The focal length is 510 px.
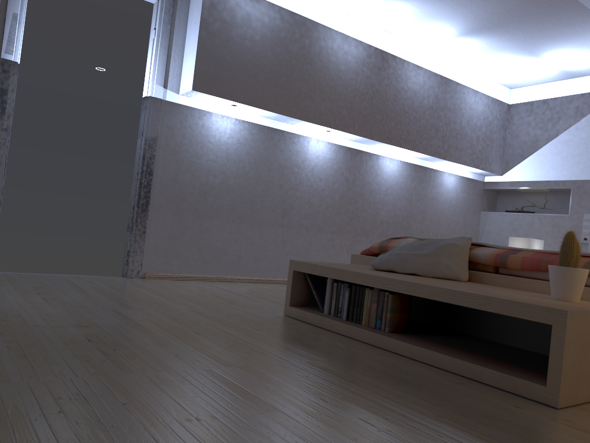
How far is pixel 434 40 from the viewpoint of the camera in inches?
187

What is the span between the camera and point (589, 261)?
2.27 m

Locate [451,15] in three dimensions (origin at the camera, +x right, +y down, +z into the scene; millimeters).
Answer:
(1295, -1700, 4229)

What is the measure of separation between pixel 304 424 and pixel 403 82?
418 cm

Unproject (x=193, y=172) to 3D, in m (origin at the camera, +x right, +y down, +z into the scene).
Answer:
(-0.77, -0.37, 3.89)

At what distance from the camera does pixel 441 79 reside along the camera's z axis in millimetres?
5175

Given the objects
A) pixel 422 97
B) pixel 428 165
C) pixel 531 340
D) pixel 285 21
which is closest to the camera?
pixel 531 340

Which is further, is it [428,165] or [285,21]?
[428,165]

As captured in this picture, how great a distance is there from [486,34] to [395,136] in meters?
1.16

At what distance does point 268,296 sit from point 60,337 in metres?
1.82

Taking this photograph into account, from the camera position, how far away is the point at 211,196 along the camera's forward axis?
398 cm

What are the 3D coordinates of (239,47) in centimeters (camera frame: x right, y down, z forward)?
(-42, -130, 381)

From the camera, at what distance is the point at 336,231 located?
475cm

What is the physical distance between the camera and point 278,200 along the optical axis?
4353 mm

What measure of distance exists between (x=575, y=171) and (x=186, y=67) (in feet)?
13.1

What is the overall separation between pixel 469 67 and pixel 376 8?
5.30ft

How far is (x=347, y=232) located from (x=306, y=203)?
561 mm

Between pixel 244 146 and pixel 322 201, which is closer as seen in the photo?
pixel 244 146

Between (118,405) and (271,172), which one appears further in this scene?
(271,172)

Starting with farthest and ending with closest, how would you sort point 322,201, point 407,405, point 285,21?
1. point 322,201
2. point 285,21
3. point 407,405

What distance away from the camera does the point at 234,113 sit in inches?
160

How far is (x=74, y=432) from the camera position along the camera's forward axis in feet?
3.39

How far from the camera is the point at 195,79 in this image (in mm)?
3621
